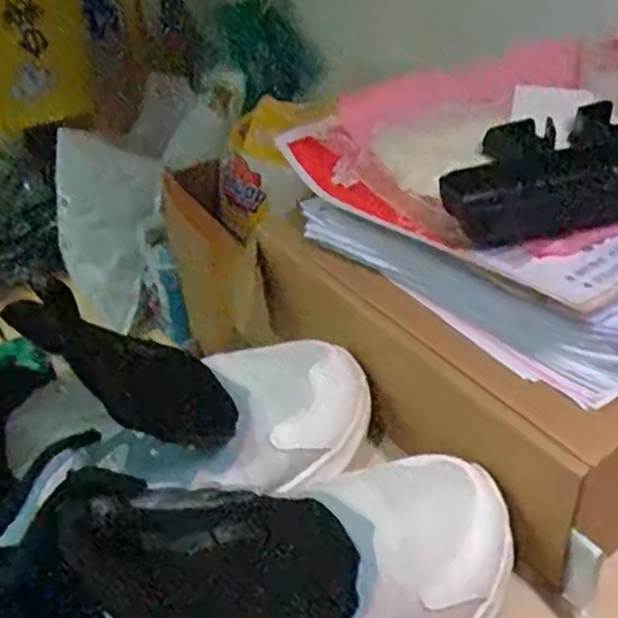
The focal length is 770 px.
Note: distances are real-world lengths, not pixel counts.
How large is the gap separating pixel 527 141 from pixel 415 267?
10.0 cm

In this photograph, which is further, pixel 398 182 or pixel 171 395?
pixel 398 182

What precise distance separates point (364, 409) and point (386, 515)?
82 mm

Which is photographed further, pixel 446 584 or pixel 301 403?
pixel 301 403

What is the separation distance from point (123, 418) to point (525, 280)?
0.19 m

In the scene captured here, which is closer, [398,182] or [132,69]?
[398,182]

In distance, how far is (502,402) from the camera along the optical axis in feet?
1.18

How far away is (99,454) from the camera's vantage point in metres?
0.32

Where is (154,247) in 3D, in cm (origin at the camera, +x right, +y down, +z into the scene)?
(-19.2, -7.6, 96.3)

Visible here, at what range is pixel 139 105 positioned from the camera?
100.9 centimetres

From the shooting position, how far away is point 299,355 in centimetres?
41.4

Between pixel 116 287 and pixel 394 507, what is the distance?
2.474 feet

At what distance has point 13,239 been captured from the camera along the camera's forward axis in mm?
1220

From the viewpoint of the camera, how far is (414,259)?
1.353ft

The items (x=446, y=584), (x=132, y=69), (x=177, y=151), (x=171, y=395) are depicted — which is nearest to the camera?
(x=446, y=584)

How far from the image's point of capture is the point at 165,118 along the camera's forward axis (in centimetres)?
102.9

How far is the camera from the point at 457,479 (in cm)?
34.3

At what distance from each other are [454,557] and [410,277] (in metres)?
0.15

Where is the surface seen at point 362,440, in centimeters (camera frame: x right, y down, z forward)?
(2.8, 6.9, 40.8)

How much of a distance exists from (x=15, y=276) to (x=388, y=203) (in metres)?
1.00

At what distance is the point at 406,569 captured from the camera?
31.6cm

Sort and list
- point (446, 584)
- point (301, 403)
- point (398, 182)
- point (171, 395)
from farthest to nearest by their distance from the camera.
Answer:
point (398, 182)
point (301, 403)
point (171, 395)
point (446, 584)

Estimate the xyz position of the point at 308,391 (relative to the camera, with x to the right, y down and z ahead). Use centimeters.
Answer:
(0.0, 4.2, 39.6)
